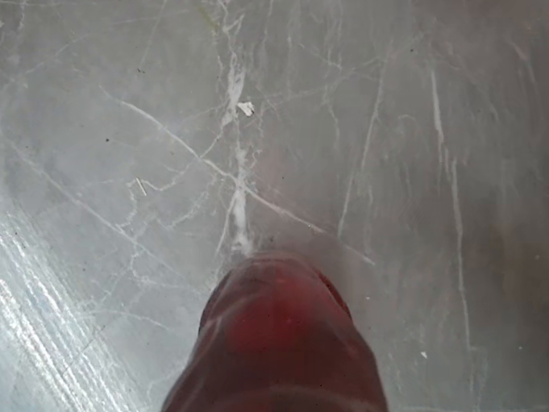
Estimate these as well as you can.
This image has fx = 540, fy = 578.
Question: From where this photo was taken, how far away is point column 4, row 363, in inches? Use a full sentence.
Answer: In camera coordinates, point column 4, row 363 has a depth of 9.5 inches.

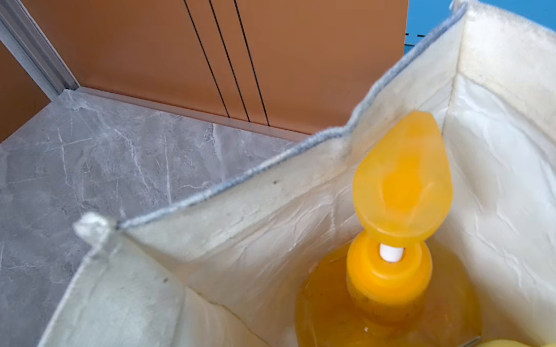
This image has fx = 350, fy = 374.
Question: From where this photo was taken, how far away is point column 473, row 237, in inches? Use a full sentence.
Answer: In camera coordinates, point column 473, row 237 has a depth of 6.1 inches.

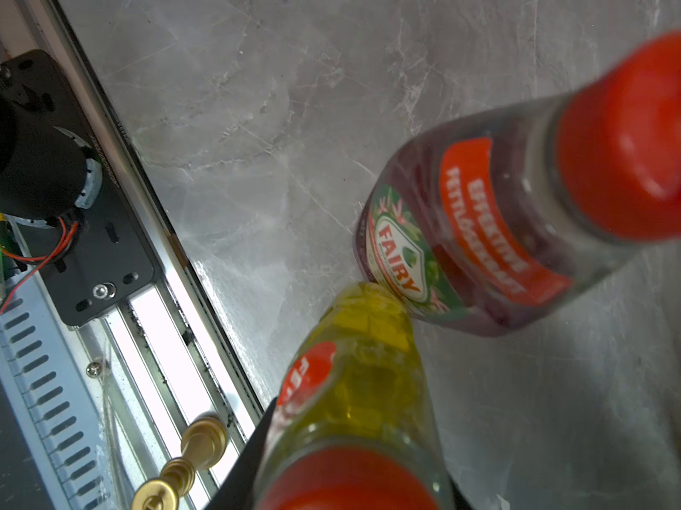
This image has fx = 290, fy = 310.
Question: From where this photo was taken, how far away is point column 46, row 89, in inches? Use a full sentence.
Answer: In camera coordinates, point column 46, row 89 has a depth of 8.7 inches.

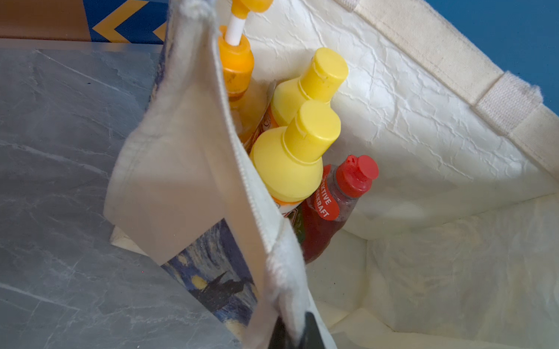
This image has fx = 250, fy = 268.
Question: From where this photo was taken, how far away is point column 304, row 95, in inches? Use a full sentence.
Answer: In camera coordinates, point column 304, row 95 has a depth of 7.4 inches.

